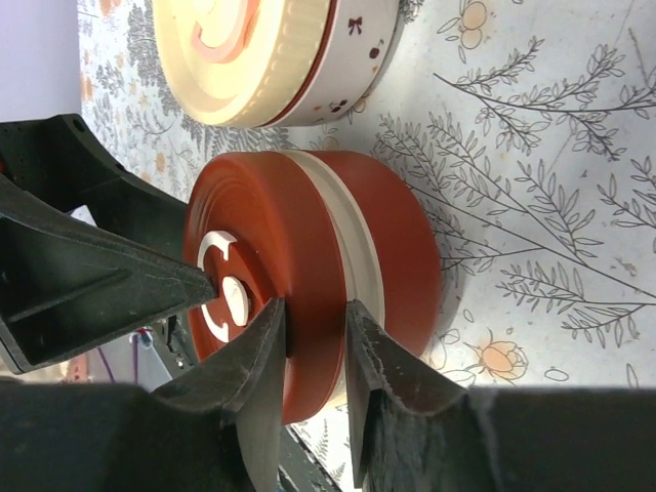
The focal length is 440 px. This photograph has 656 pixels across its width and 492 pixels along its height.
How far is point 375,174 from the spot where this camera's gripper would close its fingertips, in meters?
0.060

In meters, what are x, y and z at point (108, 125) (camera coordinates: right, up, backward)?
(-0.269, 0.147, -0.535)

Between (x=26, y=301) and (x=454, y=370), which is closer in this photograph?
(x=26, y=301)

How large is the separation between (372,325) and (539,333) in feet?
0.289

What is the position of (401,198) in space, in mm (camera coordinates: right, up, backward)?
(29, 19, -174)

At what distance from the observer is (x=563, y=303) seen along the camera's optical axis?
0.158 meters

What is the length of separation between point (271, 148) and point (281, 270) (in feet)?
0.502

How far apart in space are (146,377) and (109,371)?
0.205 m

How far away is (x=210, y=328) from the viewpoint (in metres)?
0.192

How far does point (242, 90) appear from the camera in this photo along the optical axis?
17.9cm

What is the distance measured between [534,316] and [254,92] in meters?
0.136

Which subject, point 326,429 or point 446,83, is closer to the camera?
point 446,83

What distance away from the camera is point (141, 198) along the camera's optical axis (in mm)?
240

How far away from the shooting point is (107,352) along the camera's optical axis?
2.317 ft

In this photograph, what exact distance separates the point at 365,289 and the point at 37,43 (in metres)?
0.664

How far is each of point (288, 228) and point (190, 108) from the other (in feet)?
0.344

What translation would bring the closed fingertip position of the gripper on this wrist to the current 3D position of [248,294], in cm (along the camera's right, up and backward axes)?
(-2.5, 0.2, -1.3)

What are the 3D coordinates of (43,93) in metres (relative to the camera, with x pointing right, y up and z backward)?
(-0.409, 0.219, -0.625)

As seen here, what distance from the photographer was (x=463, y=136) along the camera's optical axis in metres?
0.178

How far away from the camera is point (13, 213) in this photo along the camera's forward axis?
0.153 m

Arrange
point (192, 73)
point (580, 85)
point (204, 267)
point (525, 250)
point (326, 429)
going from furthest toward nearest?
point (326, 429)
point (192, 73)
point (204, 267)
point (525, 250)
point (580, 85)

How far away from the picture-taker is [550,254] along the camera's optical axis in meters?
0.159

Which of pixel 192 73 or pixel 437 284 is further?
pixel 192 73

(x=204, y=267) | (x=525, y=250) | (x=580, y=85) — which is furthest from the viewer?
(x=204, y=267)

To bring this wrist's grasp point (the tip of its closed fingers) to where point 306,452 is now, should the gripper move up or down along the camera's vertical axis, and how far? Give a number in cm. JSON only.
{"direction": "down", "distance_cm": 12.2}

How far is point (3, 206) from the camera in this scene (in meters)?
0.153

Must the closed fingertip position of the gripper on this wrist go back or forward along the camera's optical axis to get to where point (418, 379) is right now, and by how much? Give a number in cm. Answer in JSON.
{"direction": "back", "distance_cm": 7.1}
